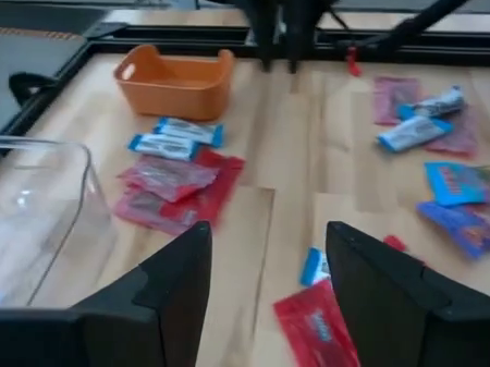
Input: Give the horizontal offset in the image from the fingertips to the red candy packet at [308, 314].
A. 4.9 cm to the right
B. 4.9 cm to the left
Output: A
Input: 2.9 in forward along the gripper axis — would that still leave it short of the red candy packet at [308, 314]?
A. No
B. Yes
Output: B
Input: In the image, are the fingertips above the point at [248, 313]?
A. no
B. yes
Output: B
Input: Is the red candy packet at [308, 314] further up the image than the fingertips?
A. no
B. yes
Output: A
